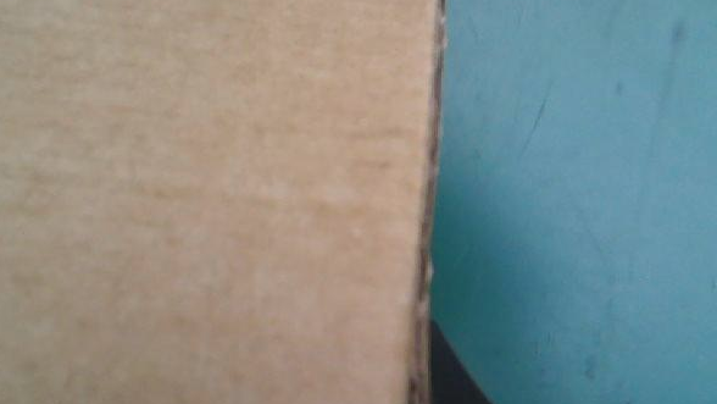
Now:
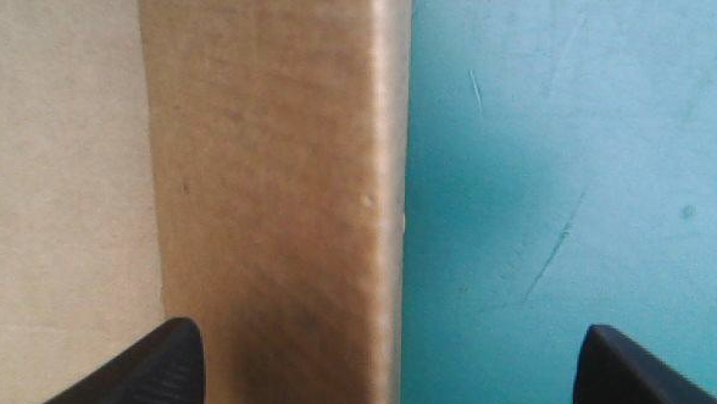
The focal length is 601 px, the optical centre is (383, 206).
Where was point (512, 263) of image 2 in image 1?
[509, 113]
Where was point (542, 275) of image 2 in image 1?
[530, 120]
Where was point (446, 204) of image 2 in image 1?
[463, 79]
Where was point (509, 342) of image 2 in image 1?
[513, 170]
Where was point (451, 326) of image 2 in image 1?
[473, 162]
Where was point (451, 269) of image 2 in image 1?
[469, 122]
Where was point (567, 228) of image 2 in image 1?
[543, 86]
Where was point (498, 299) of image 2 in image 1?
[502, 140]
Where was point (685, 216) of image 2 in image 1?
[620, 70]
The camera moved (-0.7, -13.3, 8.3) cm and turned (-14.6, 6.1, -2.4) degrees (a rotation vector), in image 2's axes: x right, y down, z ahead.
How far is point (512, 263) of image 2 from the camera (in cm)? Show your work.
Match in image 1: (509, 113)
Lens distortion: small
Corrected for the turn = (509, 113) rotated by (14.6, -6.1, 2.4) degrees = (457, -46)
Parallax in y = -46 - 263 = -309 px
Pixels from centre = -46 - 206 = -252 px
Depth = (focal length * move down - pixels from centre * move ahead) / parallax = (601 * (-13.3) - (-252) * 8.3) / (-309) = (-7993.3 - (-2091.6)) / (-309) = -5901.7 / (-309) = 19.1 cm
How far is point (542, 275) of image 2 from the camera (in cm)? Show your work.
Match in image 1: (530, 120)
Lens distortion: small
Corrected for the turn = (530, 120) rotated by (14.6, -6.1, 2.4) degrees = (478, -37)
Parallax in y = -37 - 275 = -312 px
Pixels from centre = -37 - 206 = -243 px
Depth = (focal length * move down - pixels from centre * move ahead) / parallax = (601 * (-13.3) - (-243) * 8.3) / (-312) = (-7993.3 - (-2016.9)) / (-312) = -5976.4 / (-312) = 19.2 cm
